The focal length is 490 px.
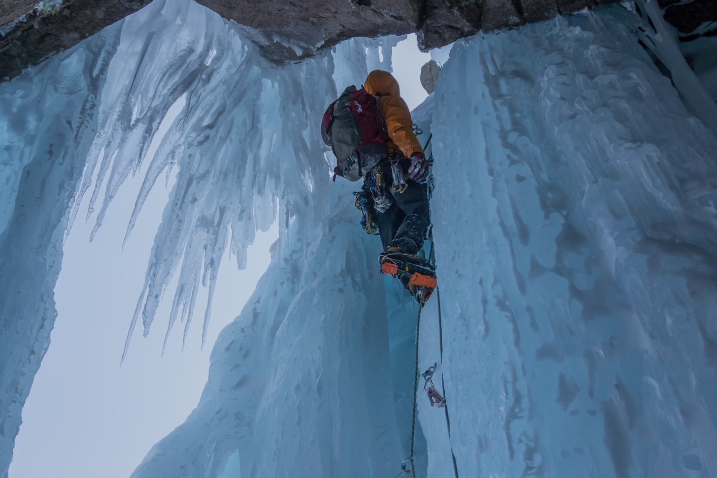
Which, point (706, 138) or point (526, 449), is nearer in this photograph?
point (526, 449)

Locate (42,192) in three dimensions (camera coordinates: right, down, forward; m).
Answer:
(-2.25, -0.33, 3.26)

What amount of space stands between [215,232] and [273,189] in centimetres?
81

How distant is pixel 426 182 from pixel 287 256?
238 cm

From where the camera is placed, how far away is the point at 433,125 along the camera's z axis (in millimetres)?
3464

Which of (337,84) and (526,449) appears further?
(337,84)

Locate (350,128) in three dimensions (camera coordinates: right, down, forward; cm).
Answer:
(-8, -89, 387)

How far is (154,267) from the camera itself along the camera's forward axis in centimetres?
464

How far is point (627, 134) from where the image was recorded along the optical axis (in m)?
2.34

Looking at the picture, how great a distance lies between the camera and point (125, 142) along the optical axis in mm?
4202

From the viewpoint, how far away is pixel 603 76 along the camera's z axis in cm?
267

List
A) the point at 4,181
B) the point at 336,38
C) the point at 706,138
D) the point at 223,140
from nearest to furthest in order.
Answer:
the point at 706,138 → the point at 4,181 → the point at 336,38 → the point at 223,140

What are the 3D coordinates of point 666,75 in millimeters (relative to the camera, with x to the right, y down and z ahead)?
(1782, -957, 3001)

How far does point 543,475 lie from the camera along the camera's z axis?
1.76 meters

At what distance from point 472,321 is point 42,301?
2.94 metres

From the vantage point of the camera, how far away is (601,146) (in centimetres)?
239

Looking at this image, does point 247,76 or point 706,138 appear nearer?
point 706,138

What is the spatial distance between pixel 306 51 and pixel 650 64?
8.84ft

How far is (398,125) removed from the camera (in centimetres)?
380

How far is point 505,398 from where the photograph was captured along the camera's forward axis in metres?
1.98

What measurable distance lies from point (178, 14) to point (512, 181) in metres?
3.52

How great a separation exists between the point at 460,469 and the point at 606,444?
0.78 m

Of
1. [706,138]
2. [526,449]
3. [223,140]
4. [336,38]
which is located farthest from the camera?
[223,140]
